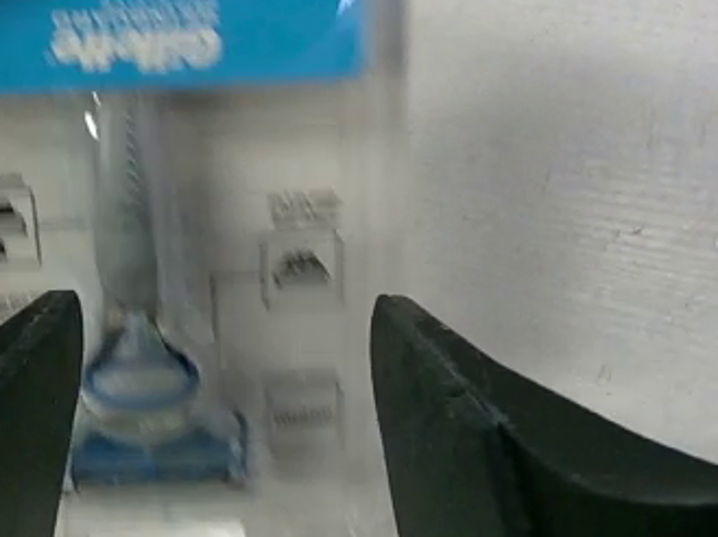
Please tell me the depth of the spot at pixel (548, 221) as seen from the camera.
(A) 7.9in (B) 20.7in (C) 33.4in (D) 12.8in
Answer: D
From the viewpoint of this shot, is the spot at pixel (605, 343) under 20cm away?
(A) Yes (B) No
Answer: B
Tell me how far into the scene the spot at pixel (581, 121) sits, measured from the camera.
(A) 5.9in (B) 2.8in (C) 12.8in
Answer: C
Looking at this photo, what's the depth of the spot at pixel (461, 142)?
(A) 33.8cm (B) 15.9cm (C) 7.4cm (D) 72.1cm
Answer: A
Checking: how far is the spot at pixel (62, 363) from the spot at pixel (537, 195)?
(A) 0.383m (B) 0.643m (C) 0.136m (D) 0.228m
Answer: D
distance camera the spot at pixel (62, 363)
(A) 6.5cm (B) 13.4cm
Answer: B
